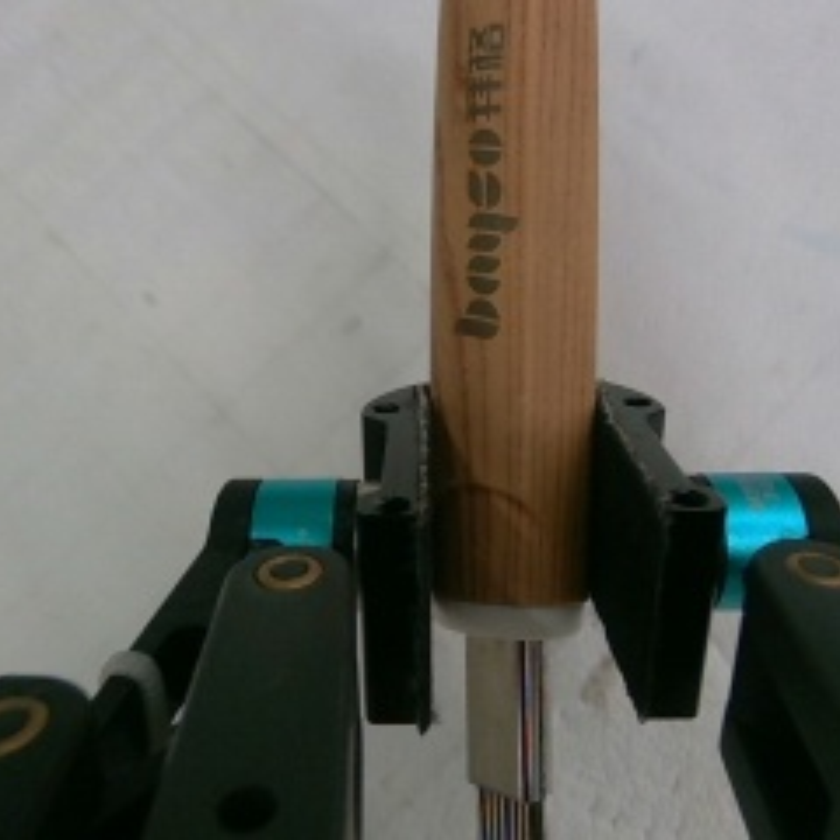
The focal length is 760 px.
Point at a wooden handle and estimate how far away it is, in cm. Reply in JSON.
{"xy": [516, 43], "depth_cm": 9.0}
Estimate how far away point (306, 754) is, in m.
0.05
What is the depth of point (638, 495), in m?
0.08
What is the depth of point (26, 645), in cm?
14.4
